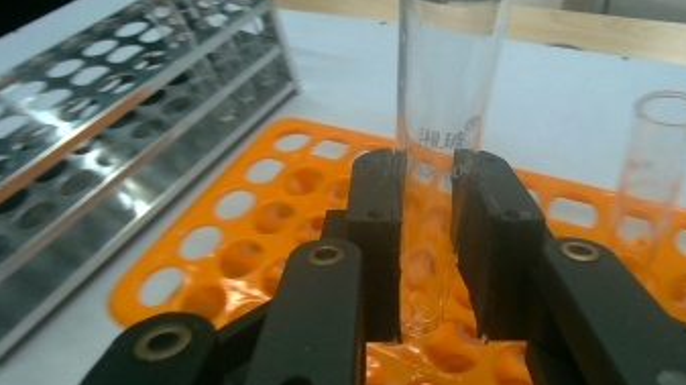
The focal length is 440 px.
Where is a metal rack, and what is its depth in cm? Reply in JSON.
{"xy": [102, 125], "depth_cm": 21.4}
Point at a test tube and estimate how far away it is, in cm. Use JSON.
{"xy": [672, 113], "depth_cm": 10.4}
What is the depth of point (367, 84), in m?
0.33
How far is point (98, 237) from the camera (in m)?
0.23
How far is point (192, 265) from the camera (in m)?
0.17
